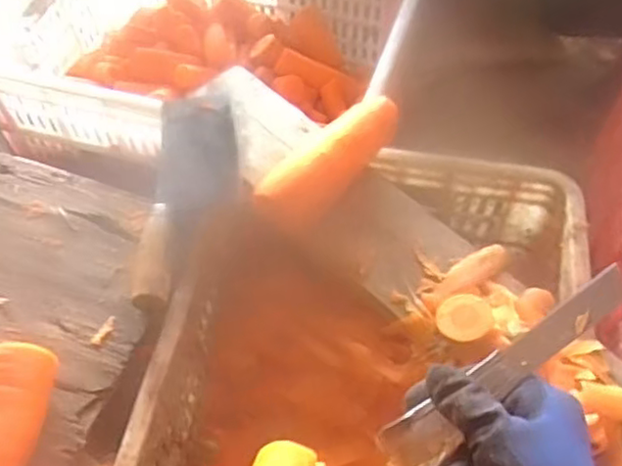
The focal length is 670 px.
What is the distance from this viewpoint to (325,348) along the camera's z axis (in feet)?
2.234

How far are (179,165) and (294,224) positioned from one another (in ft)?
0.463

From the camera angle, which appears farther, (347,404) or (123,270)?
(347,404)

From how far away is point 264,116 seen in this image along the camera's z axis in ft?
2.238

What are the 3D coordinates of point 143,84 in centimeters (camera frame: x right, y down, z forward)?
(-22.5, -19.9, 89.7)

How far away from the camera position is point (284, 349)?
0.677 meters

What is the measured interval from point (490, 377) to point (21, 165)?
1.655ft

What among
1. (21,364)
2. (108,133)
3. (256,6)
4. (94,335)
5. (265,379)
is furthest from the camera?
(256,6)

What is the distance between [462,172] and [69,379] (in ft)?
1.369

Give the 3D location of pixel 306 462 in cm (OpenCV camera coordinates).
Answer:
(-0.2, 11.3, 32.9)

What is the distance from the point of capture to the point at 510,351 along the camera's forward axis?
39.3 centimetres

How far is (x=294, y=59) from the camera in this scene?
89.7cm

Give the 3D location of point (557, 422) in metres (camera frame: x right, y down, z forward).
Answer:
(0.131, 0.101, 0.358)

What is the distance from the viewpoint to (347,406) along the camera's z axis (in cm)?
65.7

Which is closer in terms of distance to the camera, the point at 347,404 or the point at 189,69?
the point at 347,404

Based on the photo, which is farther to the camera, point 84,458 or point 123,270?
point 123,270

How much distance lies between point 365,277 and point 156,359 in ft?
0.616

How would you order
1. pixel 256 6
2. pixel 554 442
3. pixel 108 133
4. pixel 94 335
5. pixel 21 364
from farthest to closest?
pixel 256 6 > pixel 108 133 > pixel 94 335 > pixel 21 364 > pixel 554 442

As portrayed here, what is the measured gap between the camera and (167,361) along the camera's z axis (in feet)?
1.834

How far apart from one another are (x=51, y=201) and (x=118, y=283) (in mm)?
118

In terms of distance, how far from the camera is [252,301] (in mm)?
776

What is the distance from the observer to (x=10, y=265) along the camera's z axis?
1.966ft

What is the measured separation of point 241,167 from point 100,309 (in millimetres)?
186
